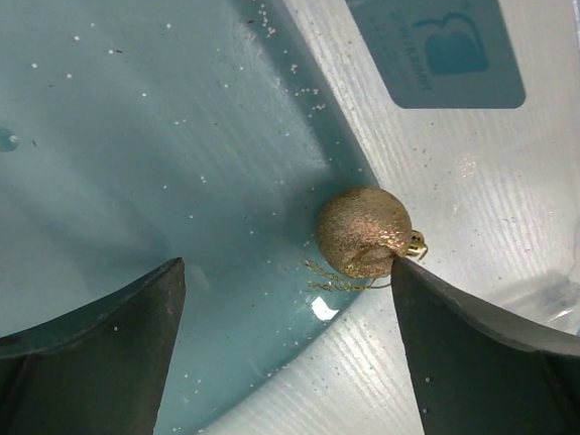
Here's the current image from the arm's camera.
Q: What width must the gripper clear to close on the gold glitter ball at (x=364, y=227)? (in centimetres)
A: 3.7cm.
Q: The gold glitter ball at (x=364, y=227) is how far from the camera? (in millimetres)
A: 148mm.
